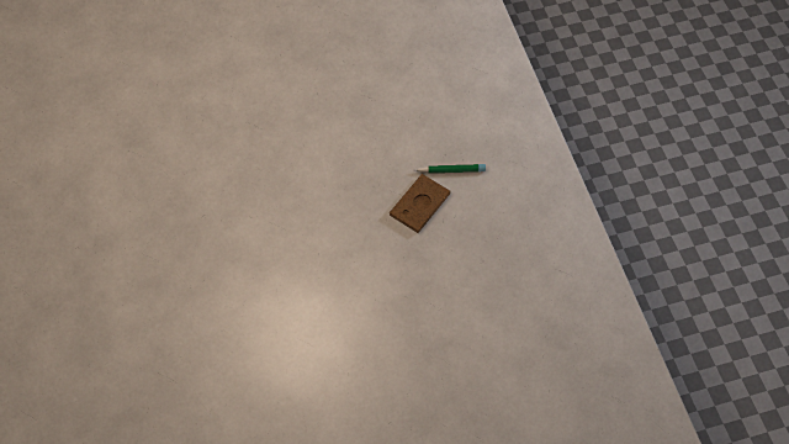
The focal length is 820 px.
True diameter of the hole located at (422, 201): 0.025 meters
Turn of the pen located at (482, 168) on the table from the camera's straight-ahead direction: 87°
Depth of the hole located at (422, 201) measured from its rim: 0.005 meters
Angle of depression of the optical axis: 61°
